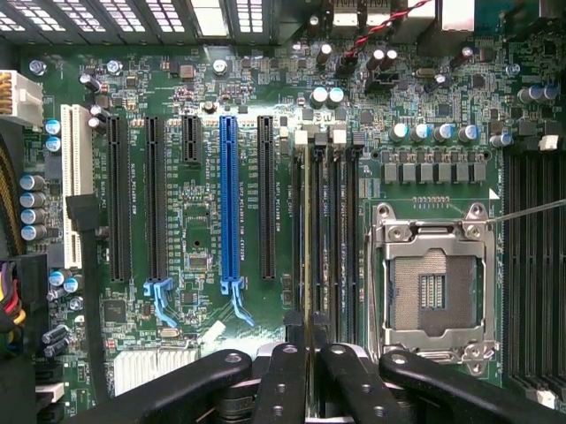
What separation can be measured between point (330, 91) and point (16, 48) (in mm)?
174

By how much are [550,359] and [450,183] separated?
120mm

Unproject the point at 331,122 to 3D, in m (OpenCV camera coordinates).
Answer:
(0.028, -0.054, 0.198)

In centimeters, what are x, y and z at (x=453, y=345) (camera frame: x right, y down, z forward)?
(9.9, 7.5, 19.9)

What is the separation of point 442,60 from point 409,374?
0.181 metres

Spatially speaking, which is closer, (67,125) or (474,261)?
(67,125)

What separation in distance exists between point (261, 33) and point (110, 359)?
198mm

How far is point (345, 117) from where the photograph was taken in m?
0.198

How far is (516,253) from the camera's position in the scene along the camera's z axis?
0.665ft

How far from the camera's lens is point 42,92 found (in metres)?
0.191

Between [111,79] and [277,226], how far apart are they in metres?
0.124

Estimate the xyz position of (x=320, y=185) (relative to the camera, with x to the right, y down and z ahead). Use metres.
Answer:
(0.022, -0.018, 0.196)

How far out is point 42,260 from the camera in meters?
0.188

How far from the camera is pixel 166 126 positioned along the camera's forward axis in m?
0.194

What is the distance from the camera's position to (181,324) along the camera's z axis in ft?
0.645

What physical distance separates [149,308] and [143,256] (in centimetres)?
3.0

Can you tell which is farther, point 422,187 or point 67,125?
point 422,187

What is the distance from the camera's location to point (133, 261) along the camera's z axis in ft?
0.640

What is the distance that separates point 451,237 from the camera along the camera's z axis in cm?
19.9

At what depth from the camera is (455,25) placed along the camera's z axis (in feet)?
0.561
